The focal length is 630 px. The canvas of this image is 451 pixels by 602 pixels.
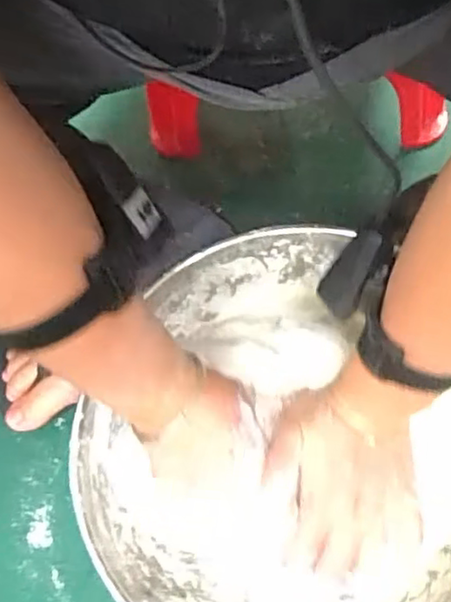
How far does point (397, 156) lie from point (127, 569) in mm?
423

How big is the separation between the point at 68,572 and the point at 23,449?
0.348 feet

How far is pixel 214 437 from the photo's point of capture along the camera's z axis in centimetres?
38.9

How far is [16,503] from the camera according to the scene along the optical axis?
0.518 meters

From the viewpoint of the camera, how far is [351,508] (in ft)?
1.264

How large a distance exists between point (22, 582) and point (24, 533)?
0.117 ft

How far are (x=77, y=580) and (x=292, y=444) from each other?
8.62 inches

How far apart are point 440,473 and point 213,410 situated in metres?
0.192

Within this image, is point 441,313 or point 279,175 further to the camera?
point 279,175

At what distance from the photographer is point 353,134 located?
0.611 meters

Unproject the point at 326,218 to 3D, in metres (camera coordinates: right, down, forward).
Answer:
(0.095, -0.076, 0.584)

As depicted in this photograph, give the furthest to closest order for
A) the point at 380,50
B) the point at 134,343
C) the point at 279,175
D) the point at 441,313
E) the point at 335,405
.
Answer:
the point at 279,175
the point at 335,405
the point at 134,343
the point at 380,50
the point at 441,313

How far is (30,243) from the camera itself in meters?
0.286

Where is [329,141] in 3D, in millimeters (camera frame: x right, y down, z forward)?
(102, -154, 616)

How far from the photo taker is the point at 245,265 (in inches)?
20.02

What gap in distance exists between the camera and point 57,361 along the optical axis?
337mm

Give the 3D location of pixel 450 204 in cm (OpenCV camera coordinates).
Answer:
(9.7, -4.2, 26.6)

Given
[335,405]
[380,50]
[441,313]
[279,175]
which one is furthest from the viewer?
[279,175]

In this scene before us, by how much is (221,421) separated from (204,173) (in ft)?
0.953

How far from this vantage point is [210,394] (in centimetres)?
39.9

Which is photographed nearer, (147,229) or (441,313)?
(441,313)

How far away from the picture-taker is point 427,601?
15.97 inches

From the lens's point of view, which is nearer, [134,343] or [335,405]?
[134,343]
